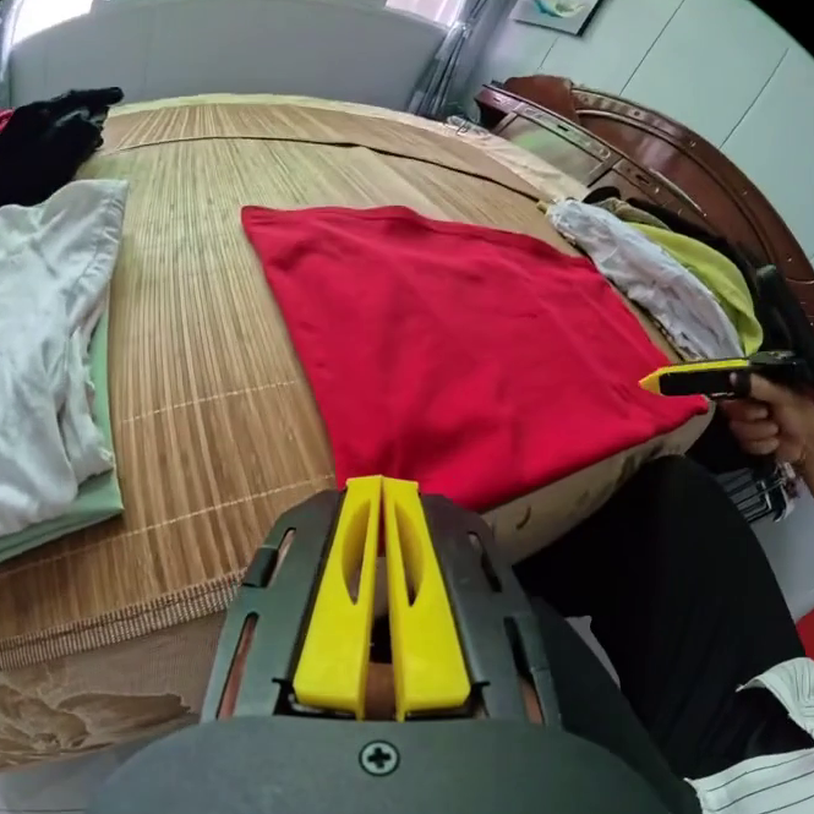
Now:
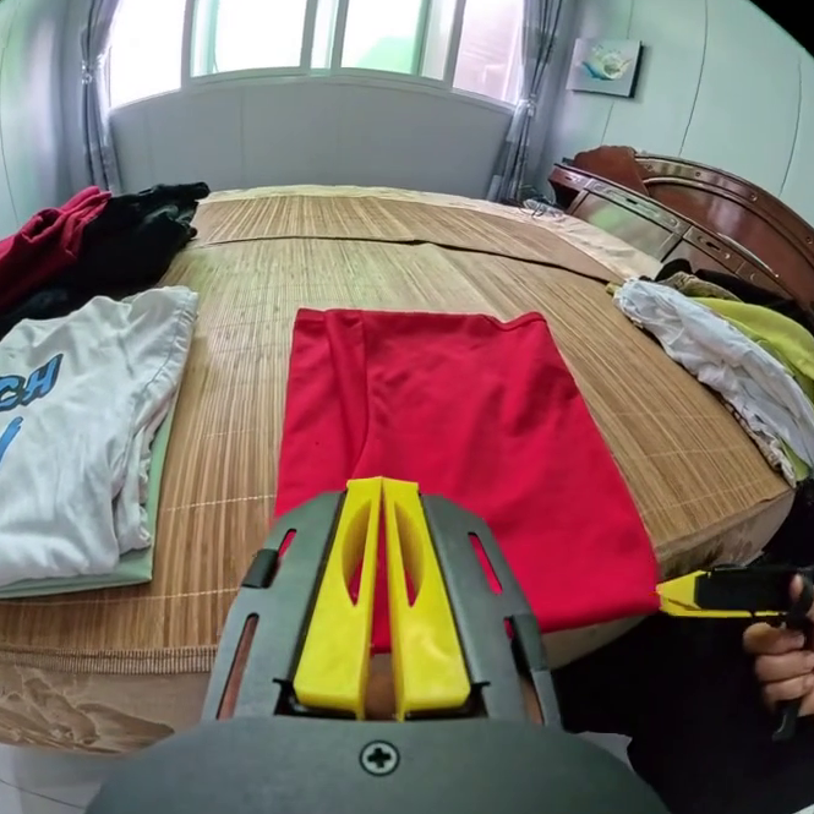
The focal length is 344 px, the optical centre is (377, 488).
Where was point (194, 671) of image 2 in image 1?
[209, 612]
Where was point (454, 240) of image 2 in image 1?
[386, 146]
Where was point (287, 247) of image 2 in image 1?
[208, 147]
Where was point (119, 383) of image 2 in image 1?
[40, 286]
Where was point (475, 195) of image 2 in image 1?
[397, 108]
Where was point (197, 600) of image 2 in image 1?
[191, 523]
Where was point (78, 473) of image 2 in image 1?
[5, 391]
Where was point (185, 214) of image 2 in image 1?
[97, 117]
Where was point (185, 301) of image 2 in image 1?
[114, 190]
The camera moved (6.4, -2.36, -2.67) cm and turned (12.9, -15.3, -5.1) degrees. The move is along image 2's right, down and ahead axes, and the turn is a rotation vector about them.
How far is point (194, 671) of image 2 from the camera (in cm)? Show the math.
In image 1: (209, 612)
Lens distortion: too large to triangulate
Depth by eye ≈ 17.3 cm
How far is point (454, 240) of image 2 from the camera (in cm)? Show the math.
In image 1: (386, 146)
Lens distortion: too large to triangulate
Depth by eye ≈ 73.2 cm
